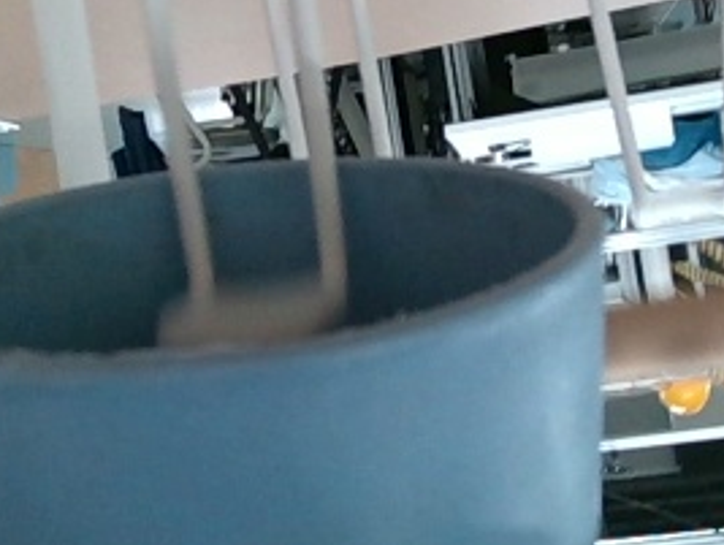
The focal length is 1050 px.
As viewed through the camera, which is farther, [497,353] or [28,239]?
[28,239]

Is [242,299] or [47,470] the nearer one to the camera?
[47,470]

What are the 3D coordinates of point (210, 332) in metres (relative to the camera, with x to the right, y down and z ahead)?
(-0.020, 0.008, 0.142)

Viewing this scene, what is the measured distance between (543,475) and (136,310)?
0.070m

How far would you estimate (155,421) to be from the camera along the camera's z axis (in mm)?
82

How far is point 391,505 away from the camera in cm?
8.8

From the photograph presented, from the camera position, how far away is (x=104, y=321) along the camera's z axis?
14.4 cm

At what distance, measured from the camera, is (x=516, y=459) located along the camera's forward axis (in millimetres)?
94

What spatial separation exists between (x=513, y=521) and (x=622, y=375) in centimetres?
7.4

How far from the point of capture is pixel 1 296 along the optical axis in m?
0.131

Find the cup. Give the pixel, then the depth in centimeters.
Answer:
(231,519), 8.5 centimeters

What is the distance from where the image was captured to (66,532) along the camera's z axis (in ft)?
0.282

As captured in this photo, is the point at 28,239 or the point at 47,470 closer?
the point at 47,470

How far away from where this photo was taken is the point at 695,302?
160mm

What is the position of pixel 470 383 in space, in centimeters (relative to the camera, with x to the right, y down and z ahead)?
(0.9, 0.9, 8.8)

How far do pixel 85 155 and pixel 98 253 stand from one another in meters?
0.045

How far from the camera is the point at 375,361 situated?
83 millimetres
